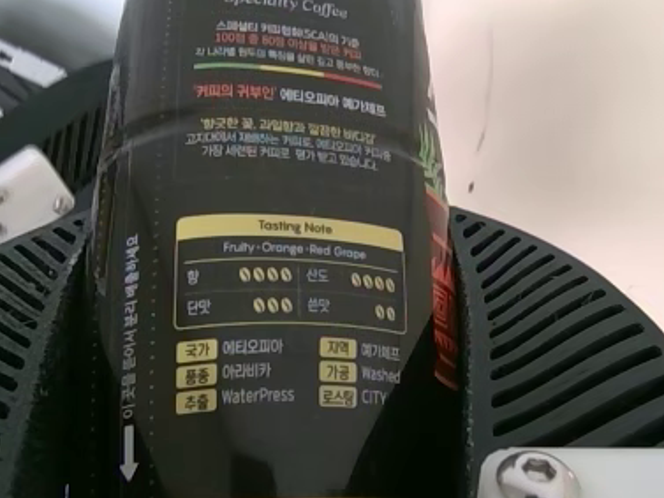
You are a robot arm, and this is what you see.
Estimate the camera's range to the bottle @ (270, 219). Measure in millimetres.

Roughly 92 mm.

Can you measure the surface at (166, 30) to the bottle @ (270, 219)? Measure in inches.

About 1.4 in.

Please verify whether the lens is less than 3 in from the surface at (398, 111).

no

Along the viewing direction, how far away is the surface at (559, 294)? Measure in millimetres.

I'd estimate 97 mm.

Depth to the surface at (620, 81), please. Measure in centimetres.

That's 40.6 cm.

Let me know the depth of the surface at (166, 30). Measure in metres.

About 0.102 m.

